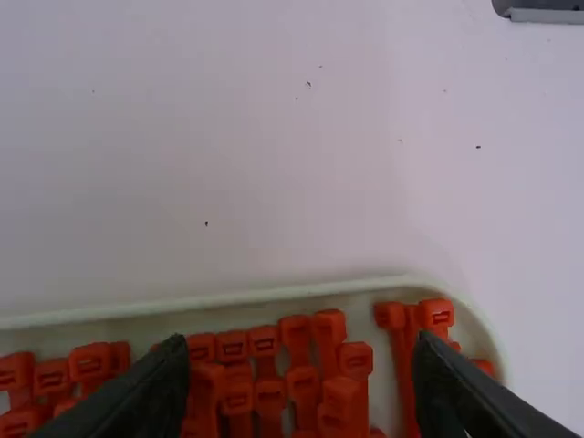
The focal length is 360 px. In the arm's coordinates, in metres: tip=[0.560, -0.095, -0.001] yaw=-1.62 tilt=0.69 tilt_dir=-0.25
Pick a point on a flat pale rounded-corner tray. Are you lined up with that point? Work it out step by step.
Flat pale rounded-corner tray: at (274, 294)
Spot straight below the gripper: (295, 347)
Error right in the image: about -0.007 m
Error up in the image: about 0.015 m
Image right, in the arm's axes = (cos(yaw), sin(yaw)) = (cos(-1.62), sin(-1.62)) = (-0.049, -0.999)
Image up, in the arm's axes = (-sin(yaw), cos(yaw)) = (0.999, -0.049)
Move = error right * image right + error up * image up = -0.007 * (-0.049, -0.999) + 0.015 * (0.999, -0.049) = (0.015, 0.006) m
Goal = tip + move = (0.560, -0.095) + (0.015, 0.006) = (0.575, -0.089) m
Distance to move = sqrt(0.015^2 + 0.006^2) = 0.016 m
Lined up (within 0.02 m)? 0.016 < 0.02, so yes
